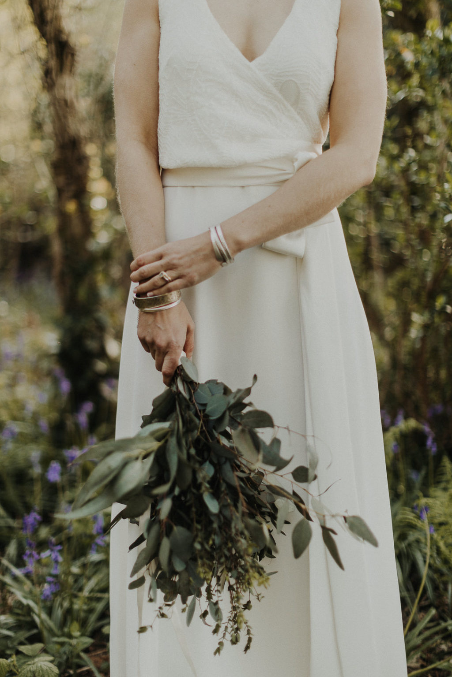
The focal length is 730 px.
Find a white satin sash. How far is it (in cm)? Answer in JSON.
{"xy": [256, 178], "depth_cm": 114.4}
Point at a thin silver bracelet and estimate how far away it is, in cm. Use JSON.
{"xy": [220, 246], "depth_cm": 106.4}
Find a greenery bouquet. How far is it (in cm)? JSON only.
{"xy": [205, 501], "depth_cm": 91.7}
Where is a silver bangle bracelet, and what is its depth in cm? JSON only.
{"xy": [157, 301], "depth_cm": 106.7}
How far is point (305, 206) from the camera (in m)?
1.082
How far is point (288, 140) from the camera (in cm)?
113.8
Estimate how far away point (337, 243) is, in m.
1.205
